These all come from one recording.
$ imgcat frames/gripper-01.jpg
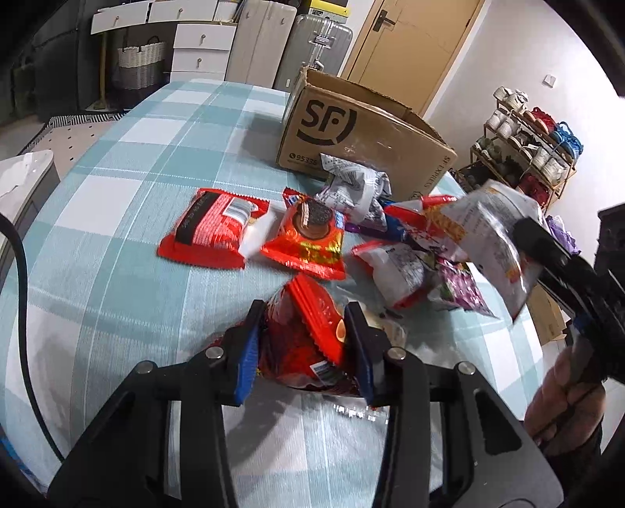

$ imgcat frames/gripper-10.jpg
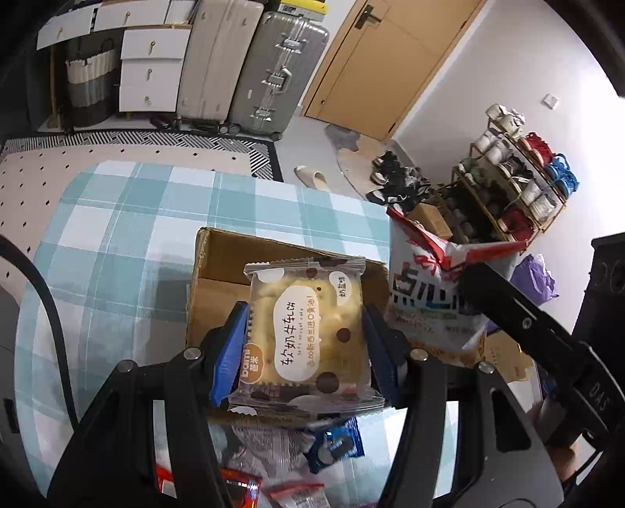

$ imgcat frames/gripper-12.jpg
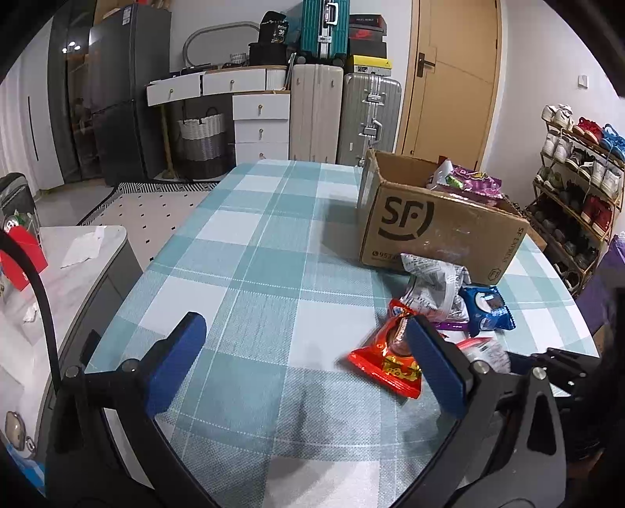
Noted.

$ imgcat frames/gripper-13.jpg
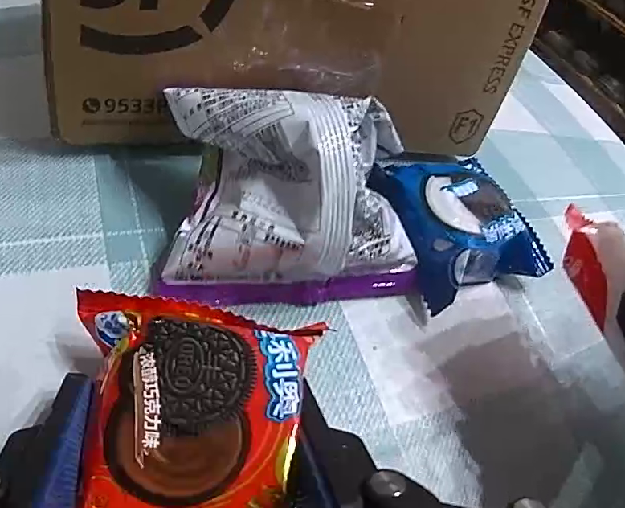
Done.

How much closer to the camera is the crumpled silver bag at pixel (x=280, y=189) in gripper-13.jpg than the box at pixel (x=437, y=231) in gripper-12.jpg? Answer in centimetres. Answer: 9.0
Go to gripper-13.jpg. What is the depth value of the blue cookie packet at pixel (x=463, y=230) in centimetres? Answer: 19.4
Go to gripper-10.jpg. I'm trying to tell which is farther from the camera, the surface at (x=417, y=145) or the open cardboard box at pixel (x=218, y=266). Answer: surface at (x=417, y=145)
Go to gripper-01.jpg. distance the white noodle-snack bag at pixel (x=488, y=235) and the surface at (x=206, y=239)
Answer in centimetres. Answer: 20.6
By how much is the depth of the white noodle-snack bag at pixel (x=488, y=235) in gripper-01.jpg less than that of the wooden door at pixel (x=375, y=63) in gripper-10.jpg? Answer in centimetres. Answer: 154.5
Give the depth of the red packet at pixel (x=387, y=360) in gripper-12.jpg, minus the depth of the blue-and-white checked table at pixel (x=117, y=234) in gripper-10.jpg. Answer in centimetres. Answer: -10.6
